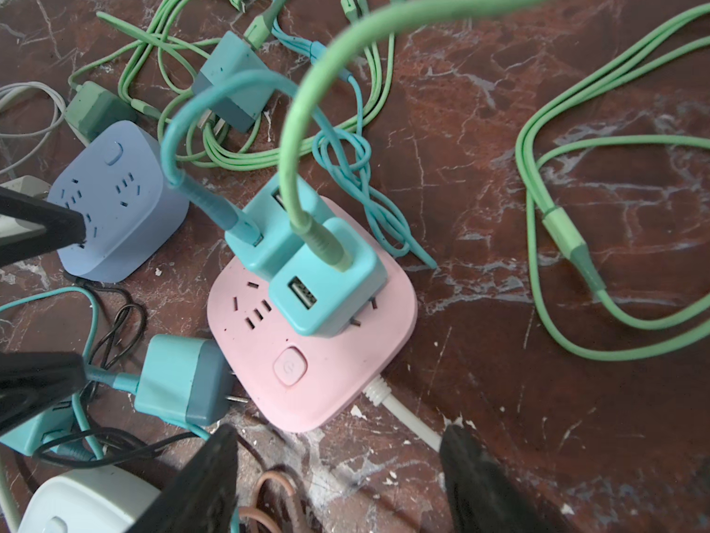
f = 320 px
Reading the scene right to left like a line of text, which comes first, the pink socket at pixel column 335, row 388 or the blue socket at pixel column 116, row 204?

The pink socket

Would packing the blue socket at pixel column 116, row 204 away shrink the tally of items left of the gripper in the camera's view?

Yes

Suppose a person claims the pink socket at pixel column 335, row 388 is closer to the lens than the blue socket at pixel column 116, row 204. Is that person wrong or right?

Right

